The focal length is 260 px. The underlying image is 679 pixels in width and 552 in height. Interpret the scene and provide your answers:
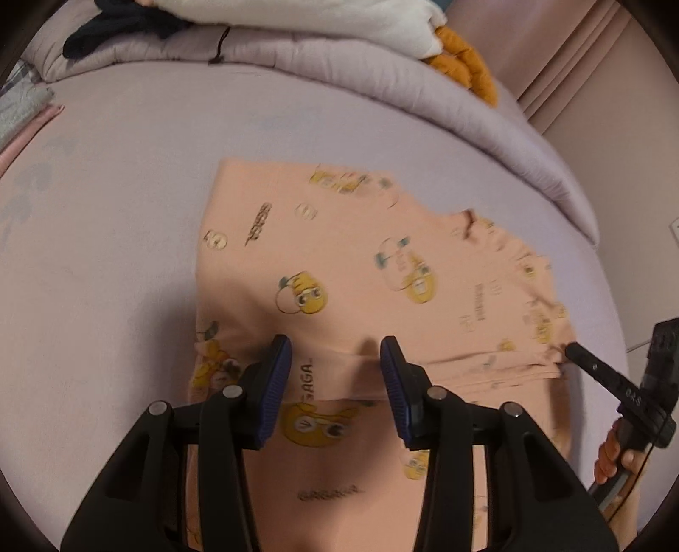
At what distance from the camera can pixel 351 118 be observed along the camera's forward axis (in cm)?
26.6

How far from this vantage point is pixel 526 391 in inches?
6.61

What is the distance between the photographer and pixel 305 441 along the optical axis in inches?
4.05

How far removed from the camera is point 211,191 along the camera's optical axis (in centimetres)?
14.7

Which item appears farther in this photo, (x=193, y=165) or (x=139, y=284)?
(x=193, y=165)

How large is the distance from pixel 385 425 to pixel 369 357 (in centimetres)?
3.7

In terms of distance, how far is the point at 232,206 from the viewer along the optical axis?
0.468 feet

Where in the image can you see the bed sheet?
(106, 254)

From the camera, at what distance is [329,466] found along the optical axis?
0.326 feet

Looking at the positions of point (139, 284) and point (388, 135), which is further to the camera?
point (388, 135)

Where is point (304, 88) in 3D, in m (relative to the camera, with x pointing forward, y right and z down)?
(0.273, -0.047, -0.249)

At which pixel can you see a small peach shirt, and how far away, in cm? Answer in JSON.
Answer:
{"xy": [361, 271], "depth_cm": 15.1}

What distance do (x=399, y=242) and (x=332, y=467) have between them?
14.1cm

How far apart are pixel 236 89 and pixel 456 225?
0.932 feet

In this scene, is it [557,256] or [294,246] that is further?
[557,256]

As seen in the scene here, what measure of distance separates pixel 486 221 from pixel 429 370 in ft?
0.556

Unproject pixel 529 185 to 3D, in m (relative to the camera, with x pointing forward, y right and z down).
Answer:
(0.424, 0.404, -0.200)

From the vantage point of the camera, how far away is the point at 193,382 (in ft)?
0.319

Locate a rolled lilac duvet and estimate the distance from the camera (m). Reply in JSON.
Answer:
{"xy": [382, 80], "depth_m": 0.291}

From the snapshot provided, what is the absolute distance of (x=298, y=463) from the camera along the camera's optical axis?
0.097 m
